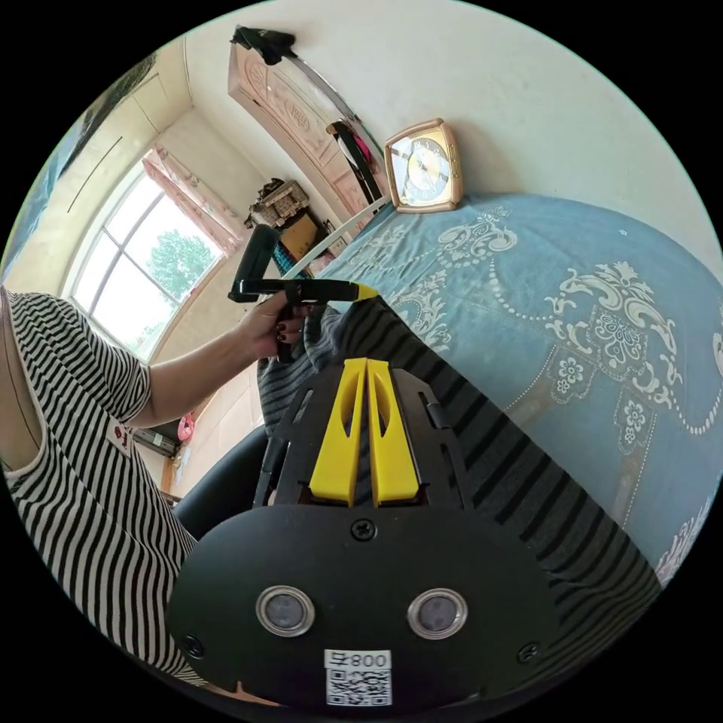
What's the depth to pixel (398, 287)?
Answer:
0.510 metres
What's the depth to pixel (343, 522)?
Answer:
0.047 metres
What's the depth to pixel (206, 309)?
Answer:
2.418 metres
